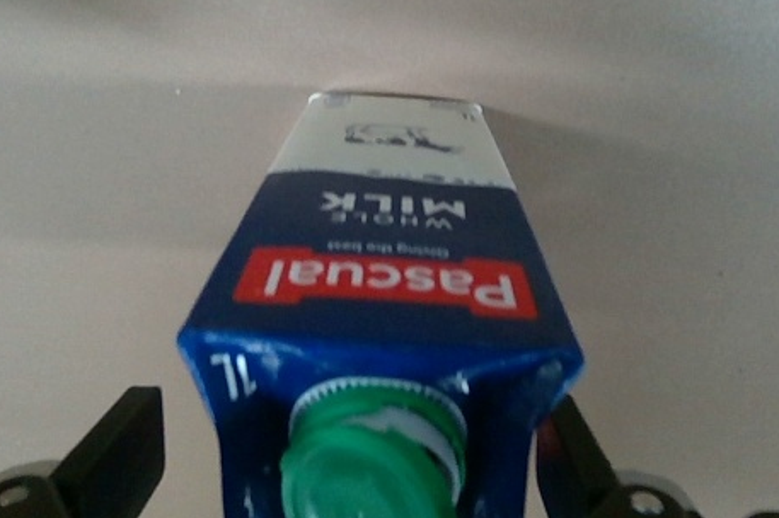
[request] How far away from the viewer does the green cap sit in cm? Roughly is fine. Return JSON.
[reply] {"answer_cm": 10}
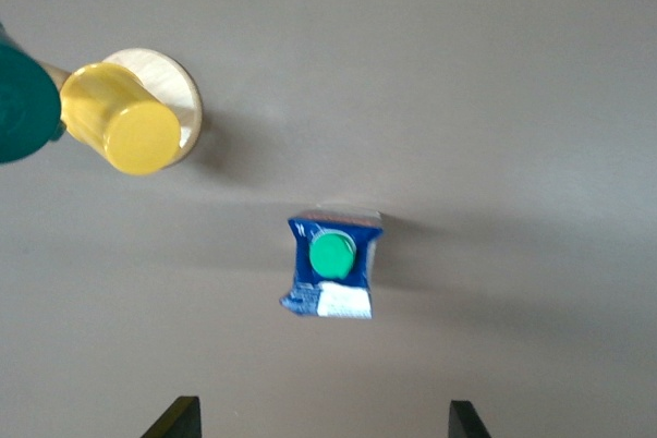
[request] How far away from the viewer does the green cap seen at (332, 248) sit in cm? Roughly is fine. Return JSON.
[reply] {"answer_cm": 30}
